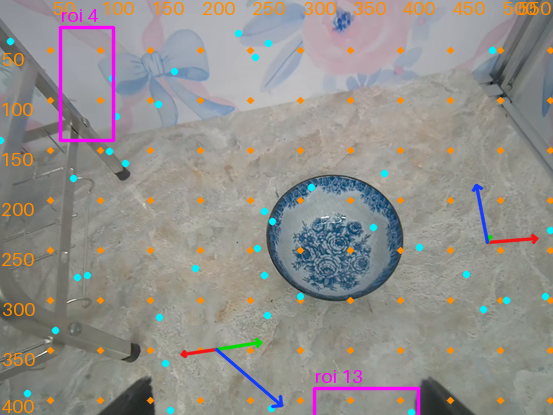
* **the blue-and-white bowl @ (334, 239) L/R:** right
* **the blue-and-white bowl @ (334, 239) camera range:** 29.6 cm
